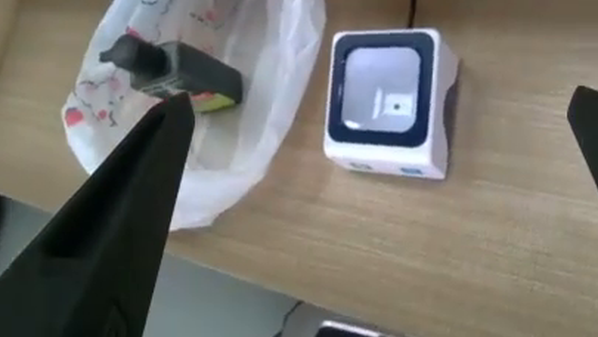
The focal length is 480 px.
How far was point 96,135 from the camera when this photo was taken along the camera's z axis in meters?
0.477

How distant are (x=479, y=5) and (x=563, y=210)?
0.193 meters

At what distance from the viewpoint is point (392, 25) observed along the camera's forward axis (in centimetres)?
45.1

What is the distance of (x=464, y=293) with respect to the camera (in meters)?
0.381

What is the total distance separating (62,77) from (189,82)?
31.4 cm

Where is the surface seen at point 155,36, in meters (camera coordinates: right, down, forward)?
(-0.149, -0.140, 0.512)

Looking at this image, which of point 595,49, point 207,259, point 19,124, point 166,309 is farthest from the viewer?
point 166,309

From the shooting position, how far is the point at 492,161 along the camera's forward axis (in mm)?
386

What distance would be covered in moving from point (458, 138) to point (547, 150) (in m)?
0.071

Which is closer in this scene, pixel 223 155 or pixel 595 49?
pixel 595 49

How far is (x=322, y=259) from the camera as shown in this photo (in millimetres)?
446

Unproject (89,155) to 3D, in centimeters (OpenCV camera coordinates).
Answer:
(-19.4, -1.3, 46.7)

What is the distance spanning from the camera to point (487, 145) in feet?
1.280

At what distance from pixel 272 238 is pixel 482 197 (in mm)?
200

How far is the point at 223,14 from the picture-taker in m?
0.549

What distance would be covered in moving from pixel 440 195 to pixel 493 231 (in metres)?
0.051

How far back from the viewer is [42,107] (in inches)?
27.12

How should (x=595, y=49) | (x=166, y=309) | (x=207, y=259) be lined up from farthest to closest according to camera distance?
(x=166, y=309)
(x=207, y=259)
(x=595, y=49)

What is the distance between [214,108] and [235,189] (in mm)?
119

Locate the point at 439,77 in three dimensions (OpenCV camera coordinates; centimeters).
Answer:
(11.1, -7.2, 36.9)

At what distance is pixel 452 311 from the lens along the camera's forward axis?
15.11 inches

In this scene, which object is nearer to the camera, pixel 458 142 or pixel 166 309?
pixel 458 142
